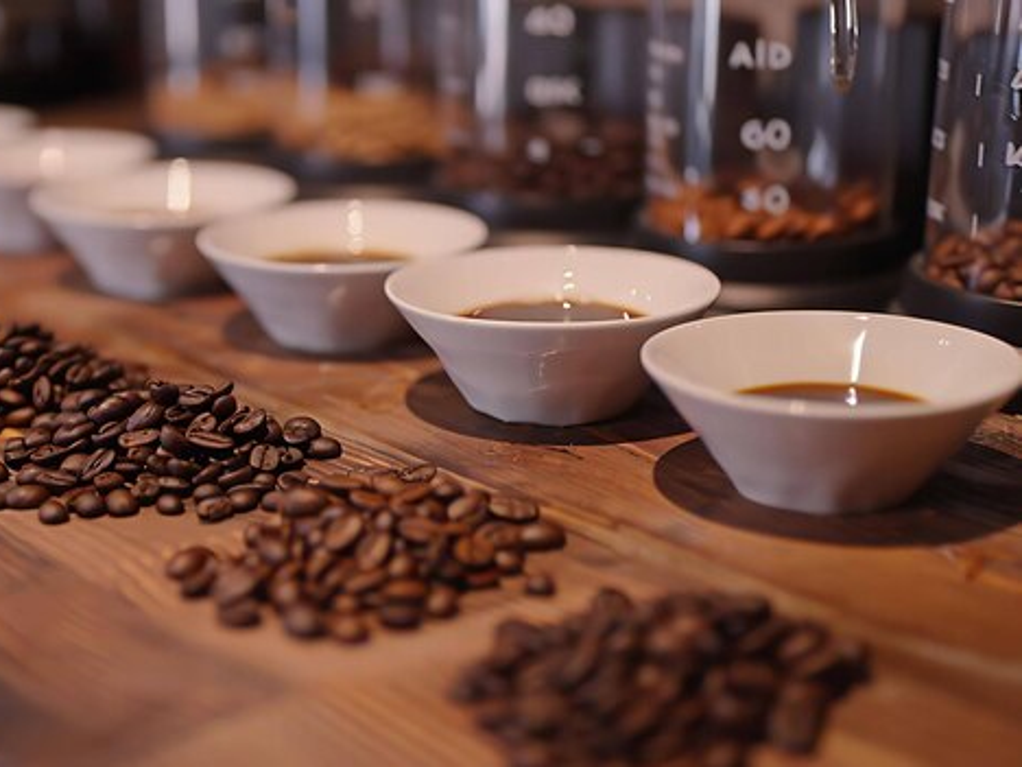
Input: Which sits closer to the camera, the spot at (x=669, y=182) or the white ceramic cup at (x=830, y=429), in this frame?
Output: Should be the white ceramic cup at (x=830, y=429).
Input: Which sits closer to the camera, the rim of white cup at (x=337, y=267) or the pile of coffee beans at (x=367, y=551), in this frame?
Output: Should be the pile of coffee beans.
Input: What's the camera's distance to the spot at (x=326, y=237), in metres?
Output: That's 0.882 metres.
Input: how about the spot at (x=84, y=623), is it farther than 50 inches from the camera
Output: No.
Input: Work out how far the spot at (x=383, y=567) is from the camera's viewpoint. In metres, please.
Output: Estimated at 0.635 metres.
